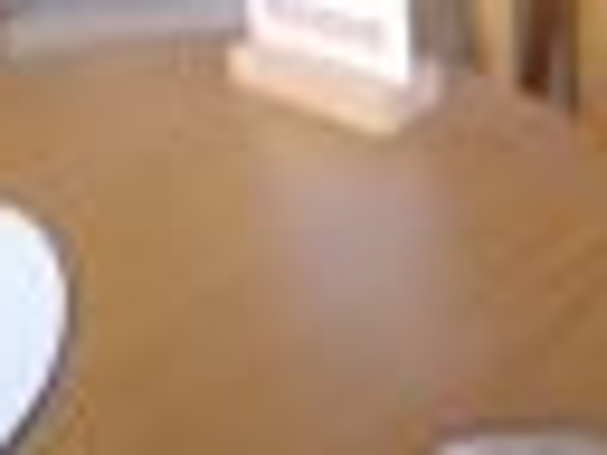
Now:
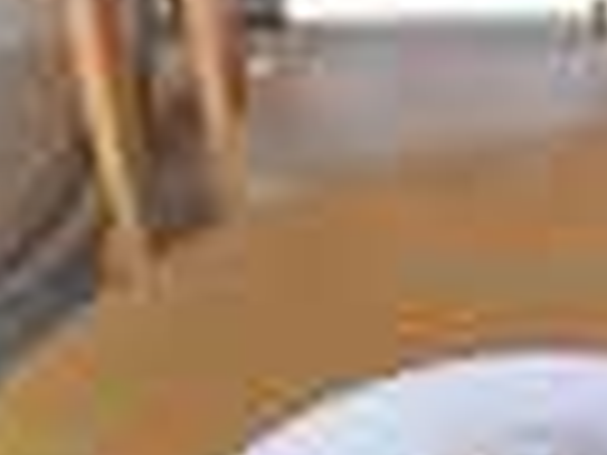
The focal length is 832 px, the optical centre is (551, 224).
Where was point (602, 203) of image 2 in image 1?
[38, 101]
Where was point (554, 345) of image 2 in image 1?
out of view
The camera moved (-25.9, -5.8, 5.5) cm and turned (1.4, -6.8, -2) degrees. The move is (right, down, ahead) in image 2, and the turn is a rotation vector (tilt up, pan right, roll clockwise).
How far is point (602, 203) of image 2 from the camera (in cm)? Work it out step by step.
In image 1: (38, 101)
Lens distortion: too large to triangulate
Depth by eye ≈ 37.5 cm
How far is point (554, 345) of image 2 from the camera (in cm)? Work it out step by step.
In image 1: out of view, so can't triangulate
Depth by eye ≈ 30.4 cm
